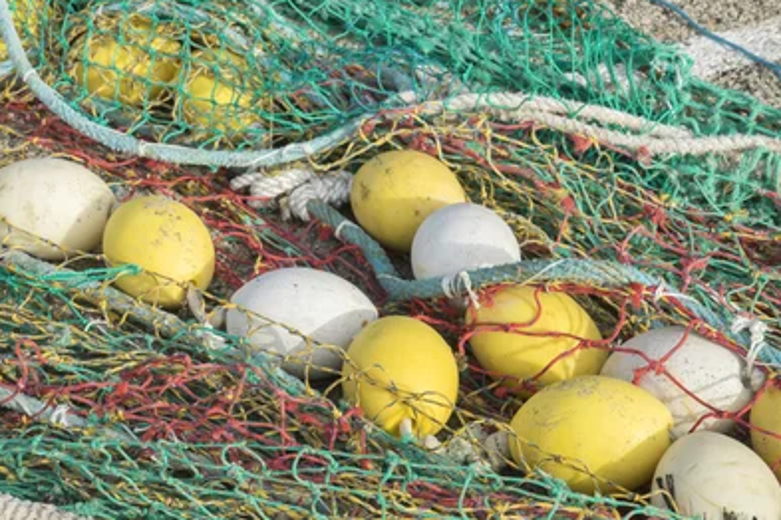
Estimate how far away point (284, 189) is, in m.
3.506
